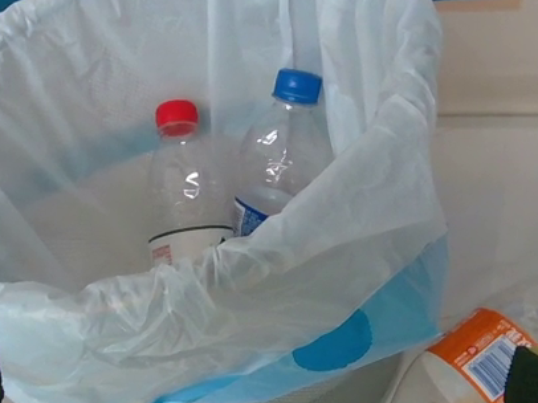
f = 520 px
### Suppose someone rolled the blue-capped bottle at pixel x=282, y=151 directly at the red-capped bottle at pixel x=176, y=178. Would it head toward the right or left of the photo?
left

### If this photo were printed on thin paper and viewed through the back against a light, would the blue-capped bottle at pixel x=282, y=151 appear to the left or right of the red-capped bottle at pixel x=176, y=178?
left

